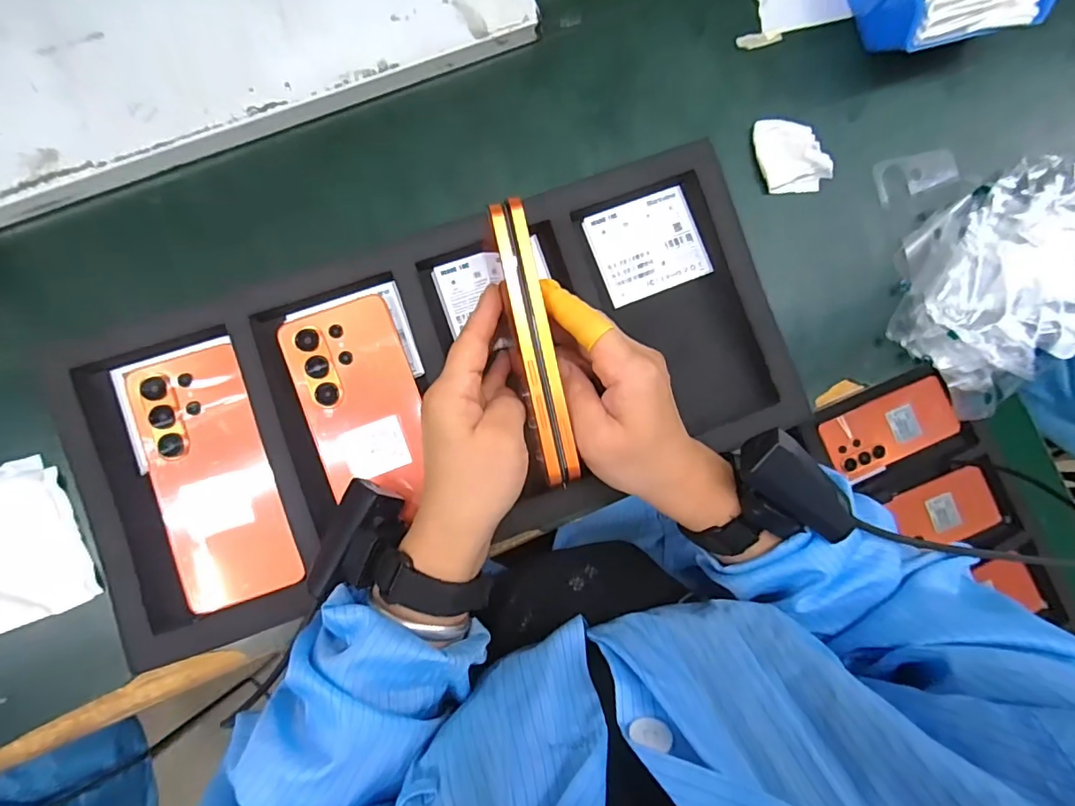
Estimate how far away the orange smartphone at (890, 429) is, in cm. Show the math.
Edge pixels: (828, 457), (951, 403)
Physical span across the line of sight ≈ 16.7 cm
Apparent span = √((951 − 828)² + (457 − 403)²) = 134 px
Focal length ≈ 530 px
Distance from the camera = focal length × physical span ÷ apparent span = 530 × 16.7 ÷ 134 = 66.1 cm
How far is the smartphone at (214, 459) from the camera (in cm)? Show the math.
Edge pixels: (171, 357), (250, 601)
Physical span across the line of sight ≈ 17.1 cm
Apparent span = √((250 − 171)² + (601 − 357)²) = 256 px
Distance from the camera = focal length × physical span ÷ apparent span = 530 × 17.1 ÷ 256 = 35.4 cm
